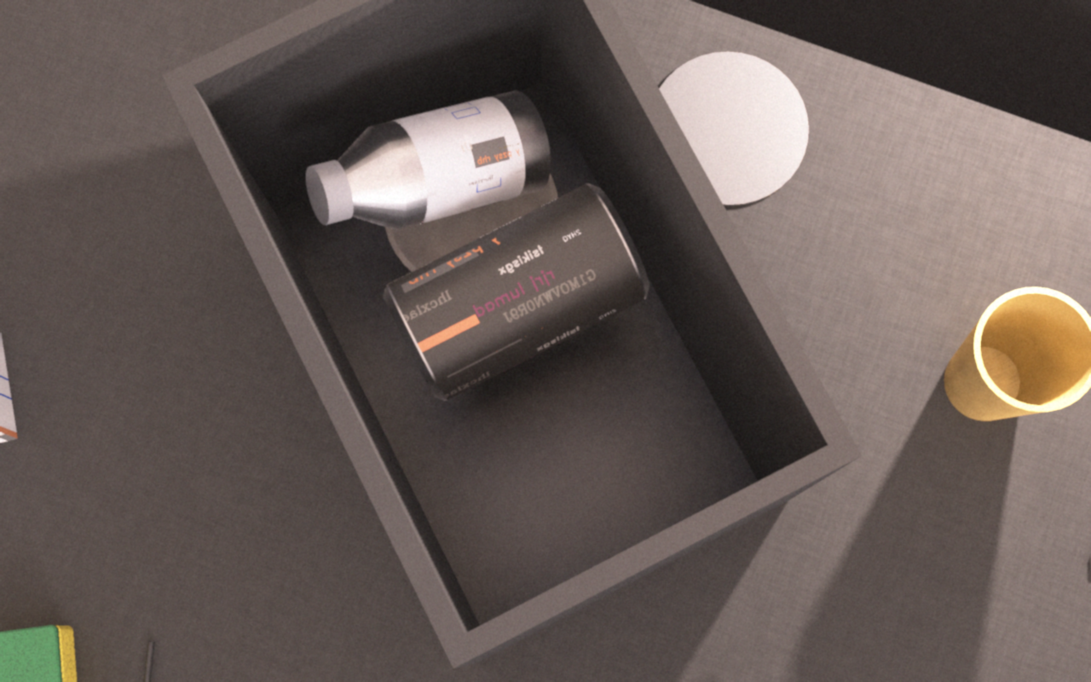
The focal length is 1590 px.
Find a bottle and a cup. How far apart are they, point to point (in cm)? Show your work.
Bottle: pixel (435, 164), depth ~ 78.9 cm
Cup: pixel (1022, 357), depth ~ 90.9 cm
Difference in the image plane ~ 34.1 cm
Depth difference = 90.9 - 78.9 = 12.0 cm
Total distance = sqrt(difference in the image plane**2 + depth difference**2) = sqrt(34.1**2 + 12.0**2) = 36.1 cm
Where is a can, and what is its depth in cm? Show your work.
Pixel: (517, 291)
Edges: (408, 346), (628, 234)
Apparent size = sqrt((628 - 408)**2 + (346 - 234)**2) = 247 px
Actual size ~ 12.1 cm
Distance from the camera = focal length * actual size / apparent size = 1590 * 12.1 / 247 = 77.9 cm
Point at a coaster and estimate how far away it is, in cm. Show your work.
Pixel: (739, 123)
Edges: (708, 54), (781, 186)
Apparent size = sqrt((781 - 708)**2 + (186 - 54)**2) = 151 px
Actual size ~ 9.2 cm
Distance from the camera = focal length * actual size / apparent size = 1590 * 9.2 / 151 = 96.9 cm
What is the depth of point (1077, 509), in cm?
91.1
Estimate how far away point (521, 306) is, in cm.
77.6
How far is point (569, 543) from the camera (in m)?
0.91
